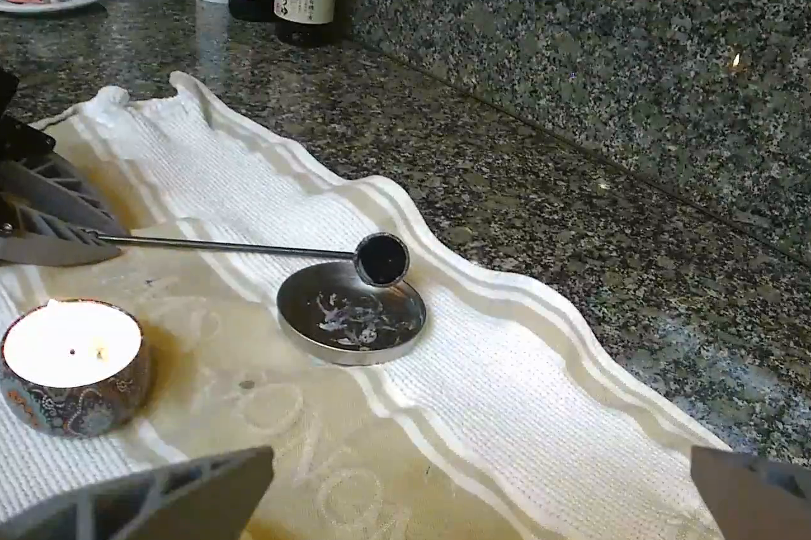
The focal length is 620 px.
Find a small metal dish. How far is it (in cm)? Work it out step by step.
Location: (344, 319)
Opposite edges: (278, 289), (415, 339)
Size in pixels = sqrt((415 - 278)^2 + (339 - 289)^2) = 146 px
Actual size ≈ 8.3 cm
Distance = focal length * actual size / size in pixels = 620 * 8.3 / 146 = 35.2 cm
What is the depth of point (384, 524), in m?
0.254
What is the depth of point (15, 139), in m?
0.316
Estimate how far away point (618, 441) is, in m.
0.319
